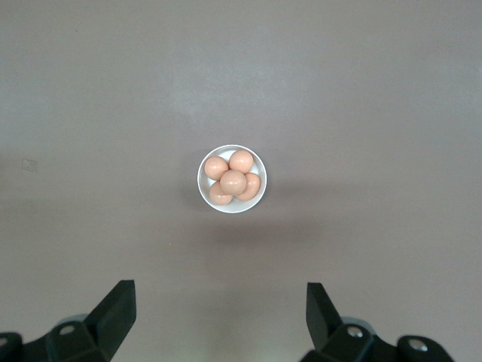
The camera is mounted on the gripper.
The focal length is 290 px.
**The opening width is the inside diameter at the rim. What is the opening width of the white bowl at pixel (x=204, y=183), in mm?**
109

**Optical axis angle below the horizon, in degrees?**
80

